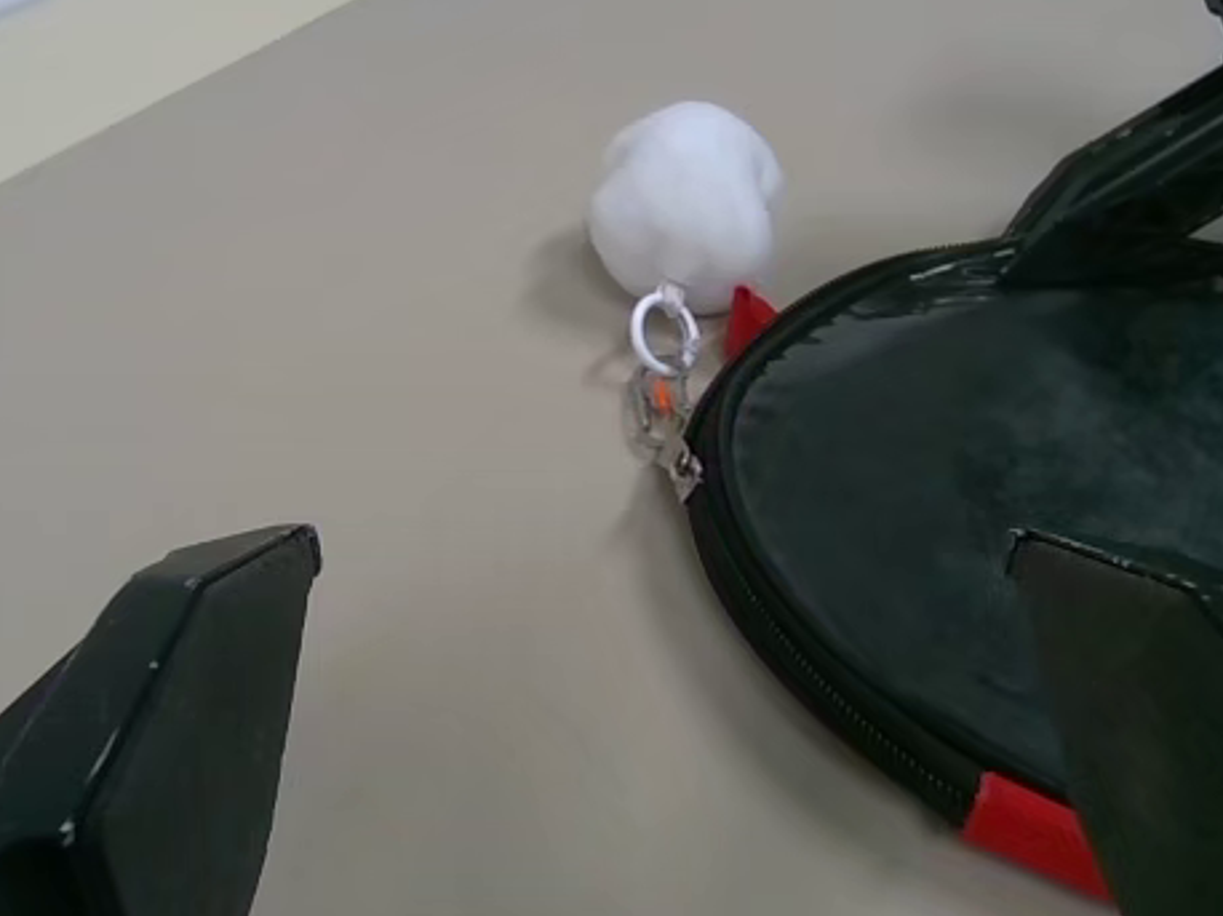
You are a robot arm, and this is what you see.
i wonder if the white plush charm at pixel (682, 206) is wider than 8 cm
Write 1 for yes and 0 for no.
0
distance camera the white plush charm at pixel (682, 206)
Approximately 26.6 cm.
